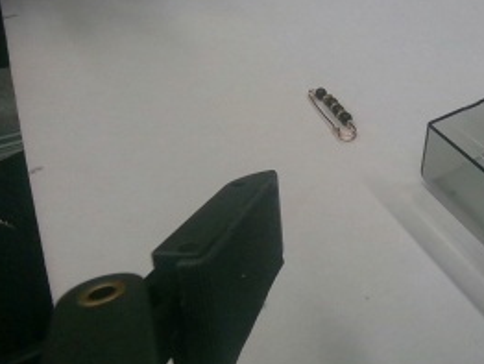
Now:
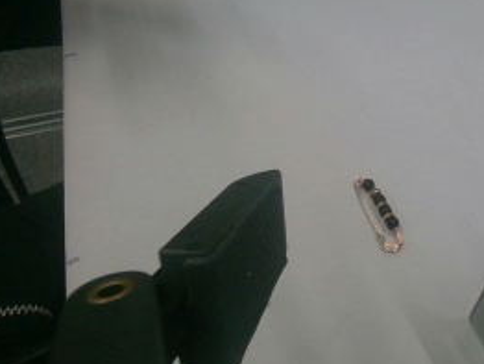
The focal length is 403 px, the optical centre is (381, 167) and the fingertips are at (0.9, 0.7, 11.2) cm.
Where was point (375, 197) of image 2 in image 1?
[327, 101]
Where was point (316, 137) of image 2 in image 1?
[269, 64]
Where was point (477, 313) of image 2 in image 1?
[426, 164]
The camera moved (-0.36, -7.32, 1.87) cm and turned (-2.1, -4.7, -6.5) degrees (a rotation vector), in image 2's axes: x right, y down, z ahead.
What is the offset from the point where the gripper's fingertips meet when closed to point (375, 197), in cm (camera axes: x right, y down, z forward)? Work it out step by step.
Match in image 1: (327, 101)
Lens distortion: small
With the camera's turn undone = (327, 101) rotated by (2.1, 4.7, 6.5) degrees = (369, 82)
Disparity in y = 82 - 197 = -115 px
Pixels from centre = 82 - 167 = -85 px
Depth = (focal length * move down - pixels from centre * move ahead) / disparity = (403 * (-7.32) - (-85) * 1.87) / (-115) = (-2949.96 - (-158.95)) / (-115) = -2791.01 / (-115) = 24.3 cm
Right of the camera = (x - centre x) * depth / focal length = (375 - 381) * 24.3 / 403 = -0.4 cm
Down from the camera = (y - centre y) * depth / focal length = (197 - 167) * 24.3 / 403 = 1.8 cm
From the fingertips = (right, down, depth) - fingertips = (-0.4, 1.8, 24.3) - (0.9, 0.7, 11.2) = (-1.3, 1.1, 13.1) cm
Between the fingers? no
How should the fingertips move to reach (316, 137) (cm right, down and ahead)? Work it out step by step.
Match in image 1: (269, 64)
Lens distortion: small
With the camera's turn undone = (269, 64) rotated by (2.1, 4.7, 6.5) degrees = (316, 40)
Disparity in y = 40 - 137 = -97 px
Pixels from centre = 40 - 167 = -127 px
Depth = (focal length * move down - pixels from centre * move ahead) / disparity = (403 * (-7.32) - (-127) * 1.87) / (-97) = (-2949.96 - (-237.49)) / (-97) = -2712.47 / (-97) = 28.0 cm
Right of the camera = (x - centre x) * depth / focal length = (316 - 381) * 28.0 / 403 = -4.5 cm
Down from the camera = (y - centre y) * depth / focal length = (137 - 167) * 28.0 / 403 = -2.1 cm
From the fingertips = (right, down, depth) - fingertips = (-4.5, -2.1, 28.0) - (0.9, 0.7, 11.2) = (-5.4, -2.8, 16.8) cm
Between the fingers? no
